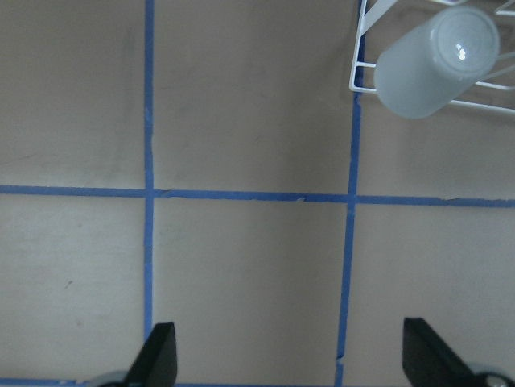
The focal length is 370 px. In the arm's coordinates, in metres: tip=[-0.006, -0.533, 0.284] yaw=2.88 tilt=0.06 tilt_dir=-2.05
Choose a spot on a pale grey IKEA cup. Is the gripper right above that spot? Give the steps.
Pale grey IKEA cup: pixel (447, 54)
Going straight down, the gripper lands at: (267, 229)
Error right in the image ≈ 0.128 m
Error up in the image ≈ 0.149 m
Image right, in the arm's axes = (cos(yaw), sin(yaw)) = (cos(2.88), sin(2.88)) = (-0.966, 0.259)
Image up, in the arm's axes = (-sin(yaw), cos(yaw)) = (-0.259, -0.966)
Move = error right · image right + error up · image up = 0.128 · (-0.966, 0.259) + 0.149 · (-0.259, -0.966) = (-0.162, -0.111) m
Goal = tip + move = (-0.006, -0.533) + (-0.162, -0.111) = (-0.168, -0.644) m
Distance to move = √((-0.162)² + (-0.111)²) = 0.196 m
Lined up (within 0.02 m)? 0.196 ≥ 0.02, so no
